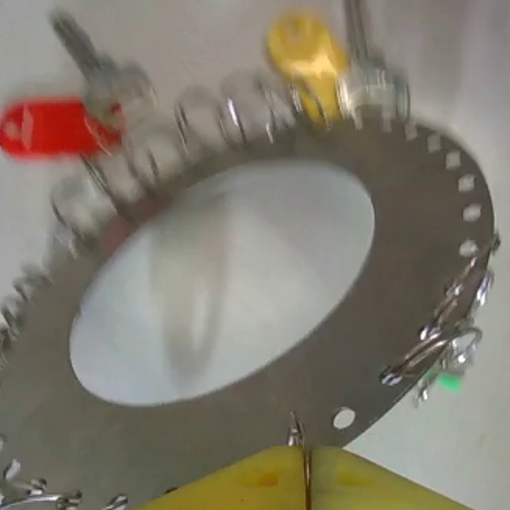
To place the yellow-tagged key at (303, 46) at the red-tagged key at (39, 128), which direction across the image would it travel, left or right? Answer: Left.
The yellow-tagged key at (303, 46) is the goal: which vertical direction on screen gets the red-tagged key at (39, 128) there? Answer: Up.
